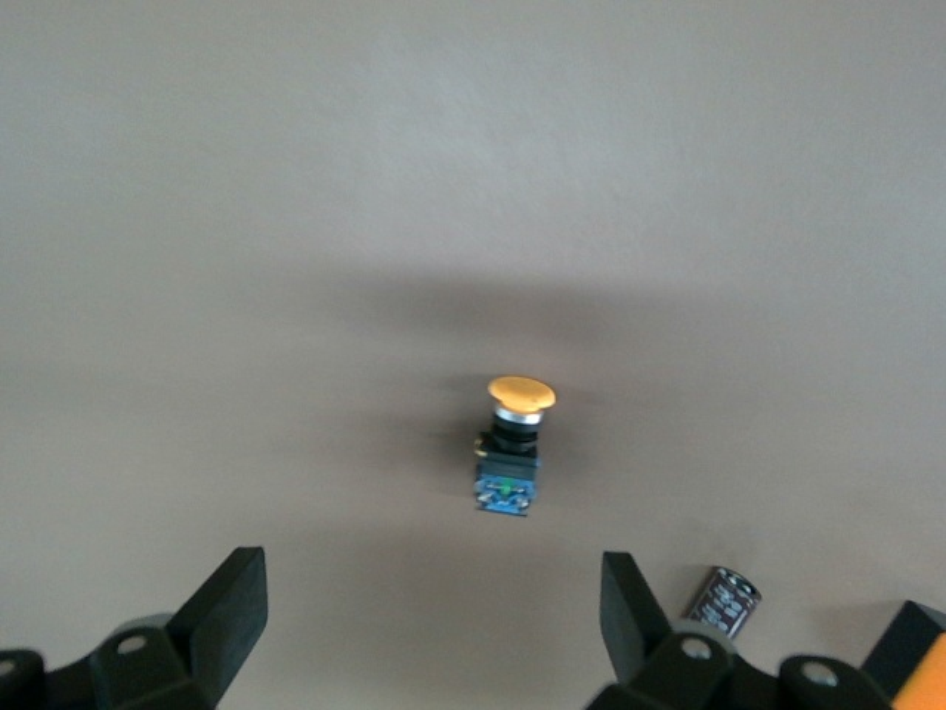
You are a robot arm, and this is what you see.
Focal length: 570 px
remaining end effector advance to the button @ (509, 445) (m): 0.170
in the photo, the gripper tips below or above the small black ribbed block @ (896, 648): above
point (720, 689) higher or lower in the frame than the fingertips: lower
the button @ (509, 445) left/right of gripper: right
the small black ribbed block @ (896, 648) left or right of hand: right
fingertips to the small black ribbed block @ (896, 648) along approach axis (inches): 7.6
